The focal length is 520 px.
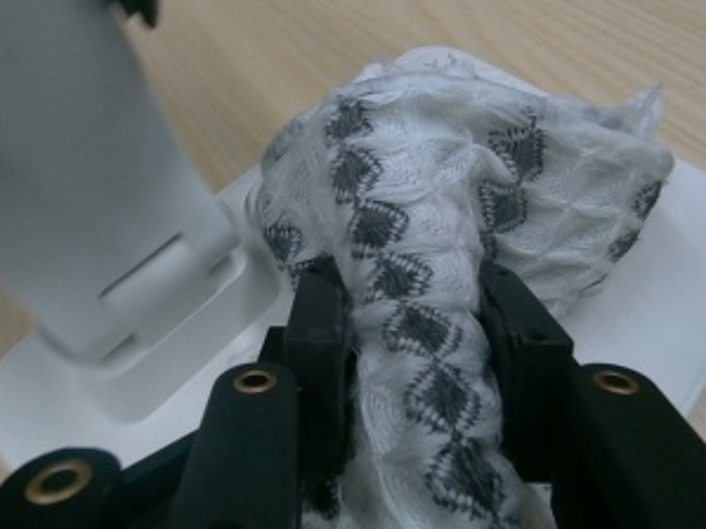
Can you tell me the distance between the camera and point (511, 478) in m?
0.07

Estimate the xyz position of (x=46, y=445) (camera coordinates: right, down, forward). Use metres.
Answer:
(-0.073, 0.043, 0.121)

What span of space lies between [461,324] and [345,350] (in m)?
0.02

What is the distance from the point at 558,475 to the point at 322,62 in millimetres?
178

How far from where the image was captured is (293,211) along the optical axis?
87 millimetres

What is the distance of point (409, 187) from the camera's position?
2.79 inches

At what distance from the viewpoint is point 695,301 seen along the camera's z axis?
0.430 feet

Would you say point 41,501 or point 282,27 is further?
point 282,27

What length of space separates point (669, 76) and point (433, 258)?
17.1cm

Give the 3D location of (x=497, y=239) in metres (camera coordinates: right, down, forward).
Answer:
(0.025, -0.004, 0.088)

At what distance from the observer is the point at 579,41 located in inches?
7.89

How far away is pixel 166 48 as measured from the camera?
0.22 m

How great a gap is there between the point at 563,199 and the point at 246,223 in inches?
3.13

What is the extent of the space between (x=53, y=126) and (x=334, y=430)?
0.189 feet

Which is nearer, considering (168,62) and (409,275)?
(409,275)

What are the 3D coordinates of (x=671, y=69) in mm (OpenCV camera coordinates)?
(117, -72, 187)

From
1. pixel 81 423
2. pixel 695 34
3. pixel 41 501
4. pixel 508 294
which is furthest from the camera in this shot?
pixel 695 34

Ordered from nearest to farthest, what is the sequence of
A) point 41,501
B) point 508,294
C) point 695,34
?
point 41,501, point 508,294, point 695,34

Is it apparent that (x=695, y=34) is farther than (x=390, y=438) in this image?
Yes

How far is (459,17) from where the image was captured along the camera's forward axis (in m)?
0.21

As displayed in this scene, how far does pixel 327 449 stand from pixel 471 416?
2.0 cm

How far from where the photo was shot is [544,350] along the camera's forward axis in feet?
0.21

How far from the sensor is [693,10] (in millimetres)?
207
